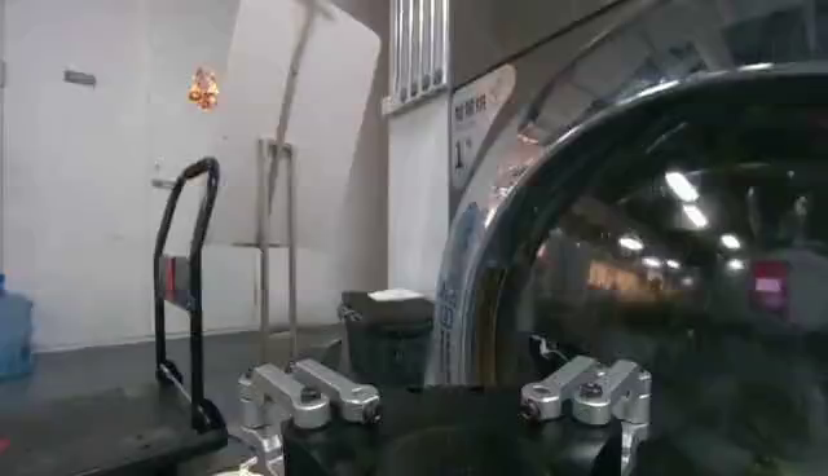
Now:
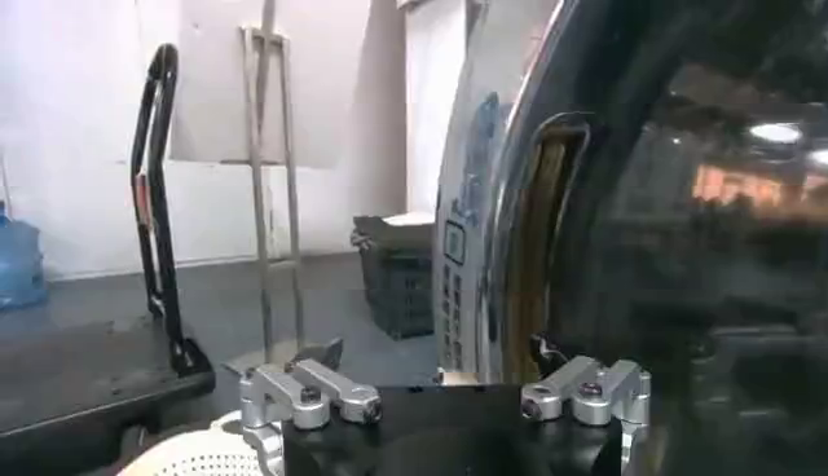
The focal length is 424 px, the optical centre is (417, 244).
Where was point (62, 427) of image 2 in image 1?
out of view
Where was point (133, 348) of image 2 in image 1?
[150, 410]
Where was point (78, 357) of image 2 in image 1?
[100, 419]
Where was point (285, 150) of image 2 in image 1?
[288, 234]
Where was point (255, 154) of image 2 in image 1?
[263, 238]
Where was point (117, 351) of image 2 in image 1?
[135, 413]
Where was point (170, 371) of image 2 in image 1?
[190, 429]
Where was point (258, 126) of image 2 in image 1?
[267, 215]
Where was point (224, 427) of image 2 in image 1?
[249, 469]
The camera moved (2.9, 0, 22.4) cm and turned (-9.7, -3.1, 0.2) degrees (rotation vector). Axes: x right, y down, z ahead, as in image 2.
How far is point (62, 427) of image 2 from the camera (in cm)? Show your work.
Same point in image 1: out of view, so can't triangulate
Estimated depth ~ 75.2 cm
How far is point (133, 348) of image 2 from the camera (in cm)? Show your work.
Same point in image 1: (150, 410)
Lens distortion: small
Without the rotation = (150, 410) rotated by (9.7, 3.1, -0.2) degrees = (193, 329)
Disparity in x = 193 - 133 = 60 px
Pixels from centre = 193 - 417 = -224 px
Depth = (focal length * move right - pixels from centre * move ahead) / disparity = (424 * 2.9 - (-224) * 22.4) / 60 = (1229.6 - (-5017.6)) / 60 = 6247.2 / 60 = 104.1 cm
